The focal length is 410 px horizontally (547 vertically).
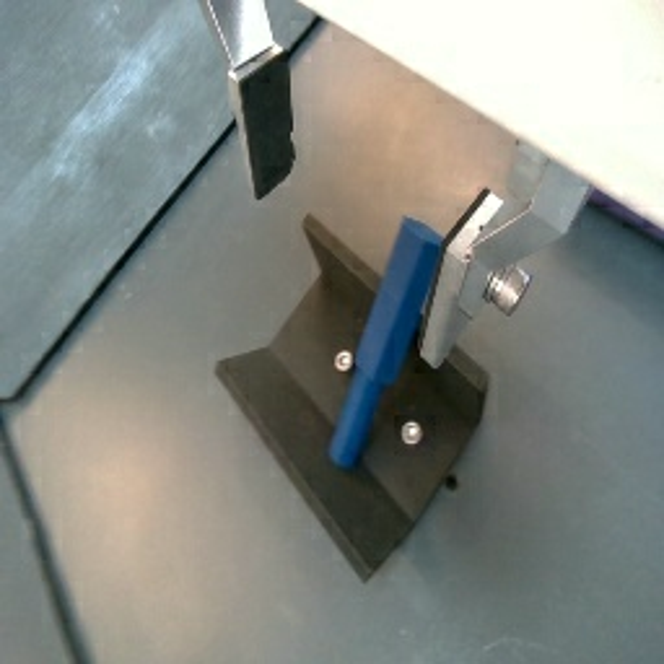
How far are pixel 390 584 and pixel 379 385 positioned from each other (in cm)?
7.9

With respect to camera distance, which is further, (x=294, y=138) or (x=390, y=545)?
(x=294, y=138)

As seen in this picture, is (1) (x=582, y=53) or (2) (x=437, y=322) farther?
(2) (x=437, y=322)

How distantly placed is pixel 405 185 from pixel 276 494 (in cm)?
17.6

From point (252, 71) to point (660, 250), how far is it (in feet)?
0.748

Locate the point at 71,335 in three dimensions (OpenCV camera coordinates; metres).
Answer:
(-0.205, 0.003, 0.324)

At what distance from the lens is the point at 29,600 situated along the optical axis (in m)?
0.245

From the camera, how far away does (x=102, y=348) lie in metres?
0.311

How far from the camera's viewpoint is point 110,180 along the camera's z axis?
1.047 ft

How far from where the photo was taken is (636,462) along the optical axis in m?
0.193

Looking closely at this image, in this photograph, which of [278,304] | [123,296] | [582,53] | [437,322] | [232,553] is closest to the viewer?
[582,53]

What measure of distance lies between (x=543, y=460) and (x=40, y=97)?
1.264ft

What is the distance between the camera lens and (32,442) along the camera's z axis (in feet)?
0.988

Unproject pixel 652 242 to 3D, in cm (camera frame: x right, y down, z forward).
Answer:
(18.3, -3.7, 22.3)

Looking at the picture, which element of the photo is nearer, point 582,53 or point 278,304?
point 582,53

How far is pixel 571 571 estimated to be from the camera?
0.187 metres

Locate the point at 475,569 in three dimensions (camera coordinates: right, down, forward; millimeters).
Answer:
(74, 88, 198)

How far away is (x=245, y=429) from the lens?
256mm

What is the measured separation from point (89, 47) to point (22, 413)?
0.219 meters

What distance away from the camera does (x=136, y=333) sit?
0.306 m

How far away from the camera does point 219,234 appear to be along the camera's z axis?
0.314 metres

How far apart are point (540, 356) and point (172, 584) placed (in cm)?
23.3

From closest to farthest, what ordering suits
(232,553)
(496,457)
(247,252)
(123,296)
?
1. (496,457)
2. (232,553)
3. (247,252)
4. (123,296)
